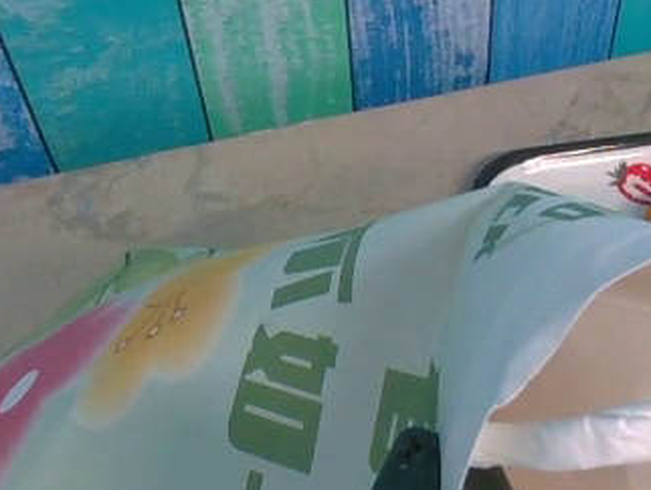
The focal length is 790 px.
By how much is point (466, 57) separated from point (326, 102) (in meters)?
0.10

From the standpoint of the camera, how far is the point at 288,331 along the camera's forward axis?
154 mm

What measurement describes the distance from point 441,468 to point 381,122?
1.391 feet

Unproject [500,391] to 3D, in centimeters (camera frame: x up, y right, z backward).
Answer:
(-1.6, 1.9, -8.4)

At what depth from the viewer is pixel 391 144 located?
0.48 meters

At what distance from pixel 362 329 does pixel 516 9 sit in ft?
1.34

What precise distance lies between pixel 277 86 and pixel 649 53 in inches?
10.14

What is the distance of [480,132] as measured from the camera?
479mm

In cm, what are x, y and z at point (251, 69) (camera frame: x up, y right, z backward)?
(10.7, -4.4, -48.7)

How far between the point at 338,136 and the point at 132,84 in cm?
12.4

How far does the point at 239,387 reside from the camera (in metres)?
0.15

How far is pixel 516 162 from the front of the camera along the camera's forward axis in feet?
1.45

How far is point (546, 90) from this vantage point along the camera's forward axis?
0.50 m

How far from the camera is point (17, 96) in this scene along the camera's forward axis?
468mm

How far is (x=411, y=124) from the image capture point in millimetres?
490

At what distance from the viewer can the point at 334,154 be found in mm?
479

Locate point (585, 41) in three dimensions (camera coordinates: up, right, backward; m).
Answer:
(0.142, 0.180, -0.525)

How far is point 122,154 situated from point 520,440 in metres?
0.46
